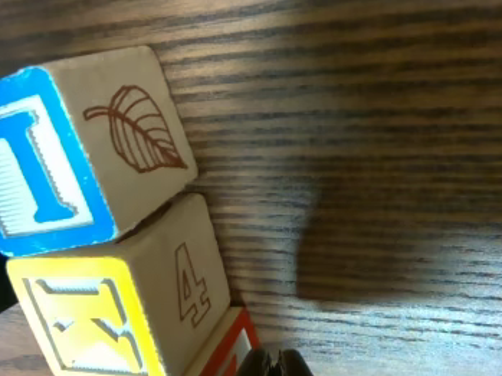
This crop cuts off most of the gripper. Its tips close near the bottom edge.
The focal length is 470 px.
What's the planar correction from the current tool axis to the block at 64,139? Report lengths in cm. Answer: Shift 3.3 cm left and 4.9 cm up.
